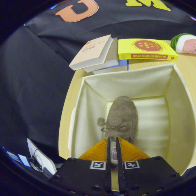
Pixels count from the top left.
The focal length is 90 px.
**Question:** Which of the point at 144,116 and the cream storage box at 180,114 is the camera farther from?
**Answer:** point at 144,116

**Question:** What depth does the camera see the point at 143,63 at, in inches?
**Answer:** 12

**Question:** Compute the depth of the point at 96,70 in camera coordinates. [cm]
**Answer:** 37

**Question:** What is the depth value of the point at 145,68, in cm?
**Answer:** 13

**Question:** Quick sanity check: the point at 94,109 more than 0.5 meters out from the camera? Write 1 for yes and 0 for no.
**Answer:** 0

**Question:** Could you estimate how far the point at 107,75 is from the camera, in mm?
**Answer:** 160

